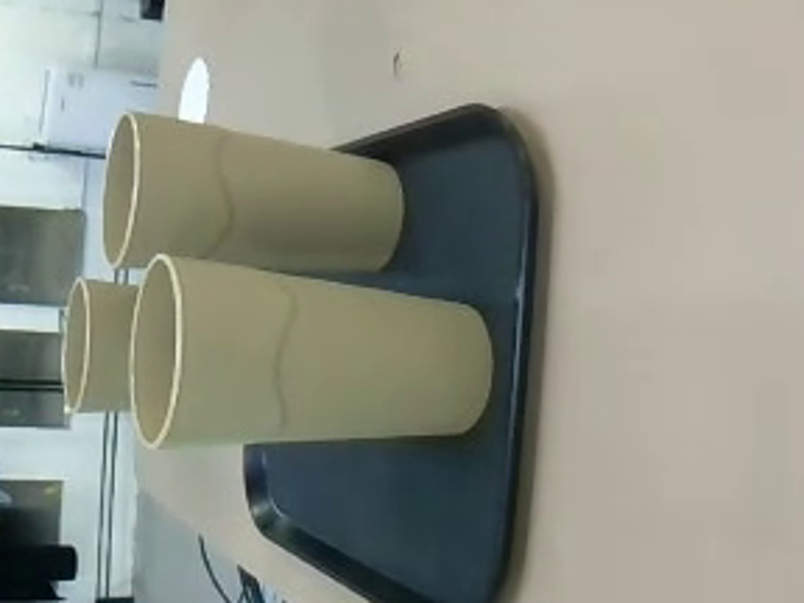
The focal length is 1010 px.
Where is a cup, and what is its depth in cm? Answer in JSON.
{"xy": [213, 194], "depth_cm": 51.1}
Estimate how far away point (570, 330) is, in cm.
42.3
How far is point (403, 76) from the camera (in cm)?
56.8
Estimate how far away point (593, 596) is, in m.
0.400
